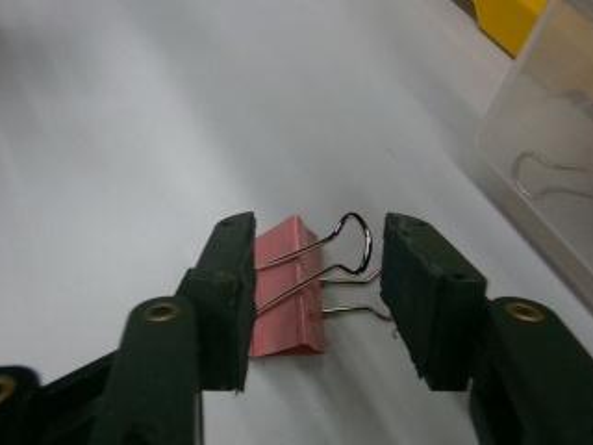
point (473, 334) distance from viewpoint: 73 mm
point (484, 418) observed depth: 66 mm
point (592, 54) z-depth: 91 mm
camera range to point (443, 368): 75 mm
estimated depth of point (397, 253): 90 mm
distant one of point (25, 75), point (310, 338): Point (25, 75)
